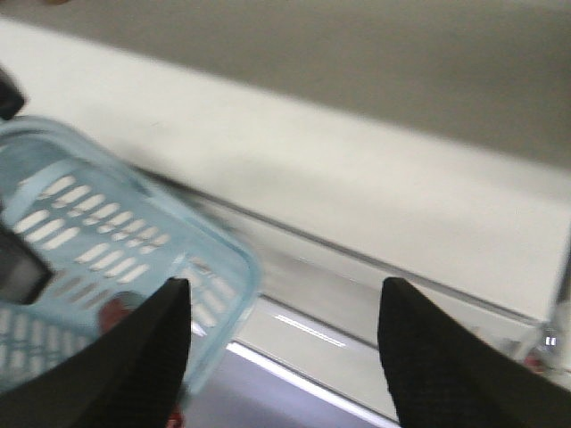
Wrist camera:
Query: Estimate depth: the point at x=423, y=63.
1: 1.026 m
2: 0.295 m
3: 0.447 m
4: 0.677 m
Result: 3
Query: Estimate depth: the point at x=301, y=33.
1: 1.031 m
2: 4.176 m
3: 0.512 m
4: 2.075 m
Result: 3
Query: Estimate depth: the point at x=554, y=202.
1: 0.595 m
2: 0.353 m
3: 1.002 m
Result: 2
